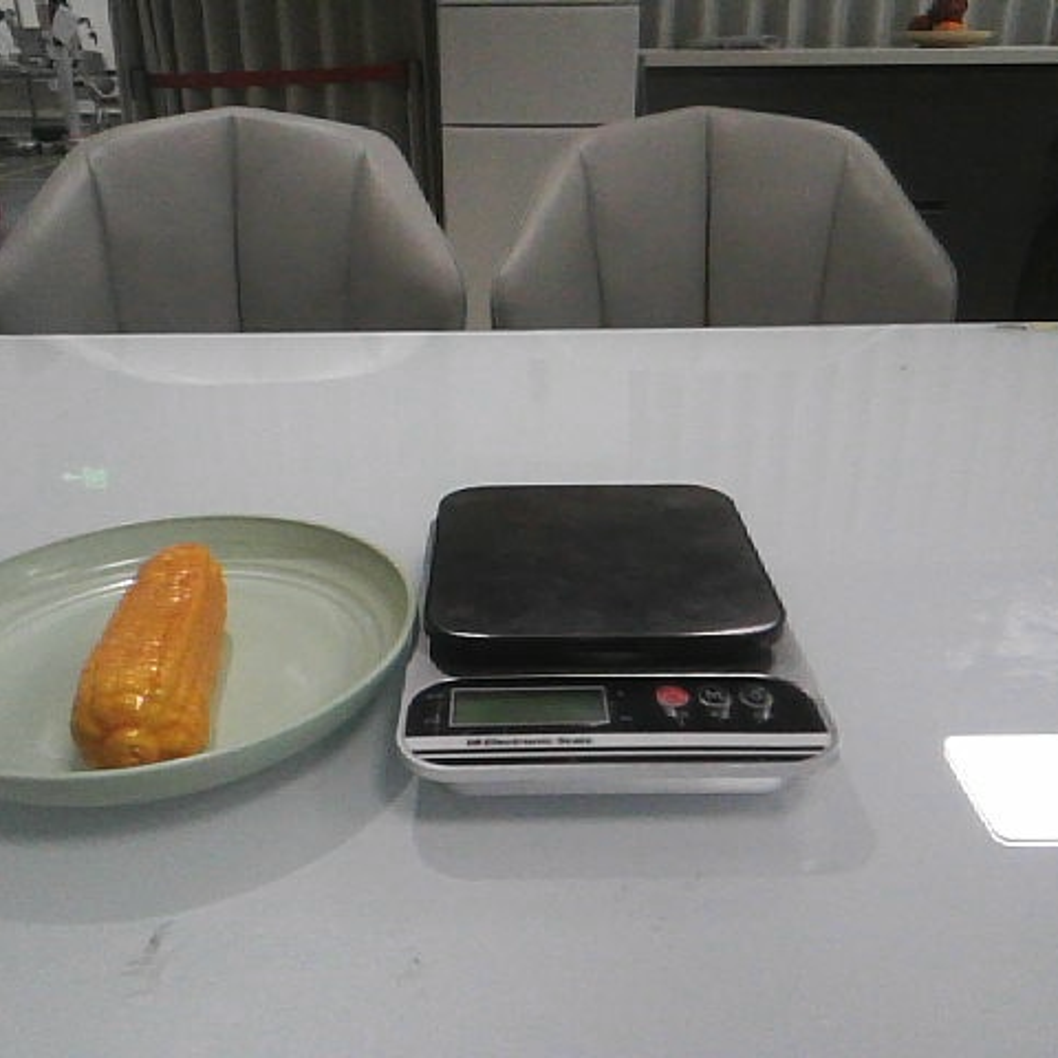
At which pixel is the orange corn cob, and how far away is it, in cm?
(150, 679), 35.1 cm
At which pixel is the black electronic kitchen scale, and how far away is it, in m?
(589, 638), 0.397 m
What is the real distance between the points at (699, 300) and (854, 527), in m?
0.70
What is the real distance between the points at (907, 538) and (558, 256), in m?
0.69
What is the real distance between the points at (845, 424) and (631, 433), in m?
0.14
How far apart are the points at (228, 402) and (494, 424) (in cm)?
20.1
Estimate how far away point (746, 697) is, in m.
0.38
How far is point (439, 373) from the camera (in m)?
0.85
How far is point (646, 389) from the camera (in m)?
0.81
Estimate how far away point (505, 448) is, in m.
0.70
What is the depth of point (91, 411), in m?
0.78
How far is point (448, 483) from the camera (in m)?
0.65
